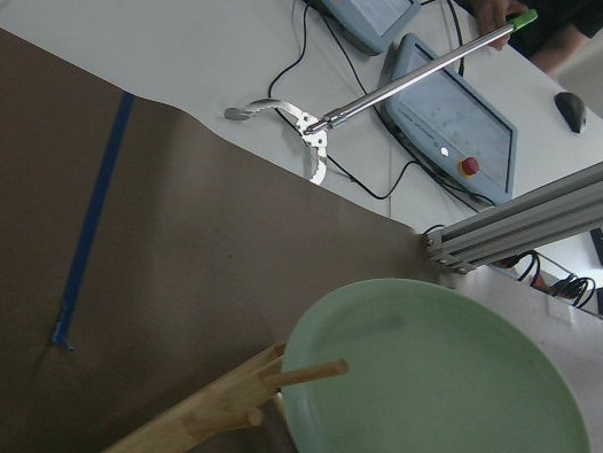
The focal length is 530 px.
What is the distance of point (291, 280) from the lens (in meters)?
0.51

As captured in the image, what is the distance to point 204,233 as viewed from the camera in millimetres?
469

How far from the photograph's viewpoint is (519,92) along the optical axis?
117.5 cm

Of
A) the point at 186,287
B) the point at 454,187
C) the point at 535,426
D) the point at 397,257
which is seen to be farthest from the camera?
the point at 454,187

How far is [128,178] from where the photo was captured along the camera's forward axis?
1.455 ft

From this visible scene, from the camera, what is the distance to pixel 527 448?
1.177ft

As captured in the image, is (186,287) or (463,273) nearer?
(186,287)

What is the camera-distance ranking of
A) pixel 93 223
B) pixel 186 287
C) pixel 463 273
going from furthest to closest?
1. pixel 463 273
2. pixel 186 287
3. pixel 93 223

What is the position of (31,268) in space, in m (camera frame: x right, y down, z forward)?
(-0.193, 0.030, 0.377)

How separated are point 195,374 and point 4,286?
0.15m

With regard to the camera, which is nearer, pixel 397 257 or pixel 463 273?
pixel 397 257

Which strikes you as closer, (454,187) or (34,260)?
(34,260)

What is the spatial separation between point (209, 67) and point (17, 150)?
1.077ft

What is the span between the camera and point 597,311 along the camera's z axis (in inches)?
40.49

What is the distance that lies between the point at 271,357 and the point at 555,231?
32.6 cm

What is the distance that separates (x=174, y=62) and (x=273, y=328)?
14.17 inches

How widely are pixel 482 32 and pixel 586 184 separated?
77.7 centimetres

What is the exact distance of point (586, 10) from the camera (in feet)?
4.70

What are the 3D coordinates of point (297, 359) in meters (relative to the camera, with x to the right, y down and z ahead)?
(-0.003, 0.084, 0.338)

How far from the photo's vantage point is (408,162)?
85.4cm

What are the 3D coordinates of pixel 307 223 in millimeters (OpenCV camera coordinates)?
(6, -4, 543)

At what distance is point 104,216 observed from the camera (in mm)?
421

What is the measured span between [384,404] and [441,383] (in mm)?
46
